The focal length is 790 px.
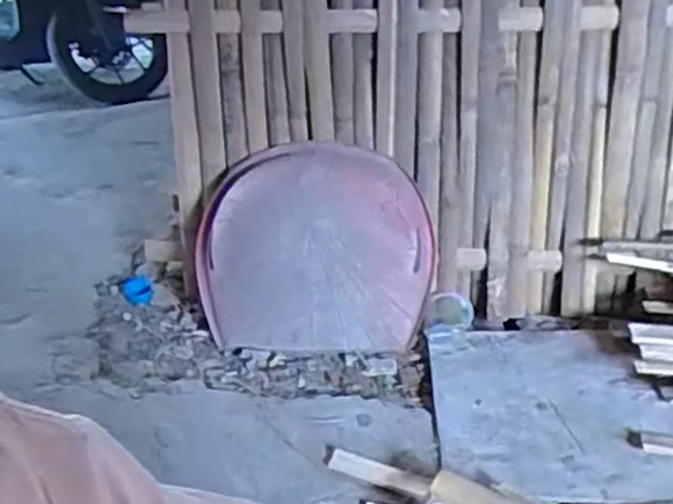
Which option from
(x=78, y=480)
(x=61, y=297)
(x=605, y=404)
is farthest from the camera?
(x=61, y=297)

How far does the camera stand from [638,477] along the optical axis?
119.9cm

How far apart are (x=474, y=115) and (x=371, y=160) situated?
0.814 feet

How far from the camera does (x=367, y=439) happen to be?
4.265ft

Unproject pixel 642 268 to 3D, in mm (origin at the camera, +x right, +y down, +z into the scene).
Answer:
(588, 33, 1533)

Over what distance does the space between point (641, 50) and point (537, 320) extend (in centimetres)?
54.0

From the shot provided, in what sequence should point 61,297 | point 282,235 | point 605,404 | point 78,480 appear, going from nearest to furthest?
point 78,480 < point 605,404 < point 282,235 < point 61,297

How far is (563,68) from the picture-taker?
58.65 inches

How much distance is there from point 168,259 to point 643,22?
3.372ft

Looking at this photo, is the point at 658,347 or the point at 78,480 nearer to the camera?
the point at 78,480

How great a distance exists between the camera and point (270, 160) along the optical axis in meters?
1.515

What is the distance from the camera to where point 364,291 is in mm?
1431

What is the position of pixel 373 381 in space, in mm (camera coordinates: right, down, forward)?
(67, 233, 1418)

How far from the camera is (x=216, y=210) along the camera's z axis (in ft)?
5.196

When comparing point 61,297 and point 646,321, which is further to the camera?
point 61,297

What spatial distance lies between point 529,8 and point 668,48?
0.846 feet

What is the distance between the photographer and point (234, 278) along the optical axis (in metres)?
1.514

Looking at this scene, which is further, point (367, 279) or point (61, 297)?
point (61, 297)

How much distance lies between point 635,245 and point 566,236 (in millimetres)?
126

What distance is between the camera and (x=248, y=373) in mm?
1463

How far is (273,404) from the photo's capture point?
137.4 cm

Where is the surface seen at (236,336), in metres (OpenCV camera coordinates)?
(-0.189, 0.160, 1.486)

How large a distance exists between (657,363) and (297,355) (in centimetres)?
63.3
